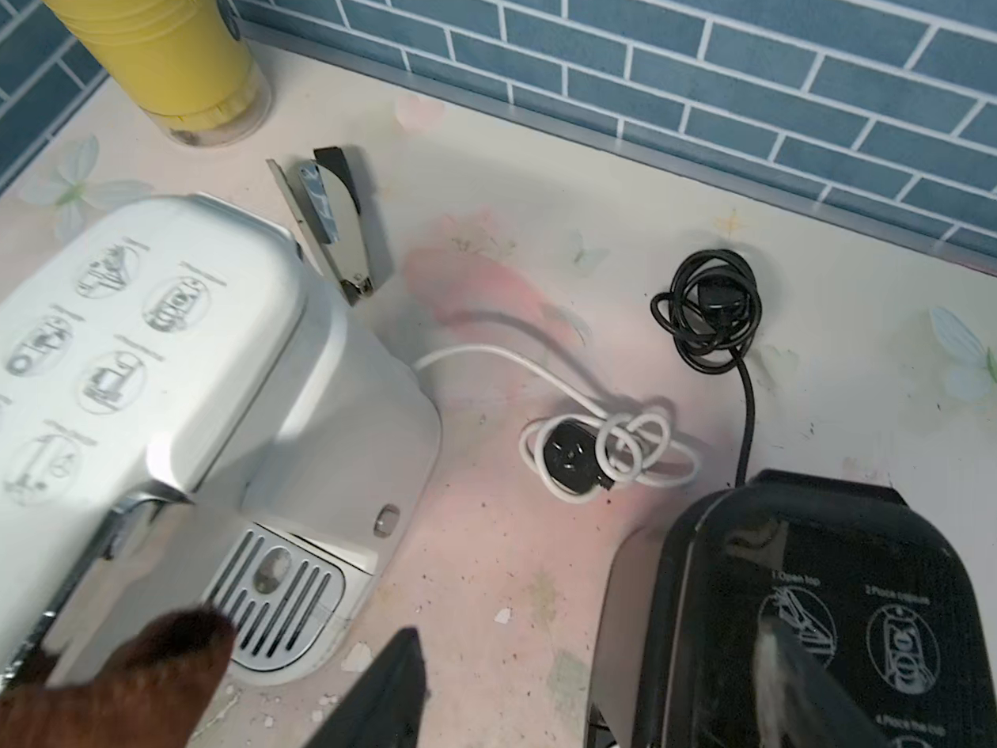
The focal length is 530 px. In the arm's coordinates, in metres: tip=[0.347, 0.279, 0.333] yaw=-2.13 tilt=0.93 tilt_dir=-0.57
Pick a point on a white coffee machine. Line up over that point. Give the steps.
White coffee machine: at (170, 440)
Spot straight below the gripper: (570, 634)
Gap right in the picture ≈ -0.145 m
Gap up in the picture ≈ 0.057 m
Picture right, in the arm's axes = (cos(yaw), sin(yaw)) = (cos(-2.13), sin(-2.13)) = (-0.531, -0.848)
Picture up, in the arm's axes = (-sin(yaw), cos(yaw)) = (0.848, -0.531)
Move = gap right · picture right + gap up · picture up = -0.145 · (-0.531, -0.848) + 0.057 · (0.848, -0.531) = (0.125, 0.093) m
Target = tip + move = (0.347, 0.279) + (0.125, 0.093) = (0.472, 0.372) m
Length of the move = √(0.125² + 0.093²) = 0.156 m
Lined up before the move (within 0.02 m)? 0.156 ≥ 0.02, so no
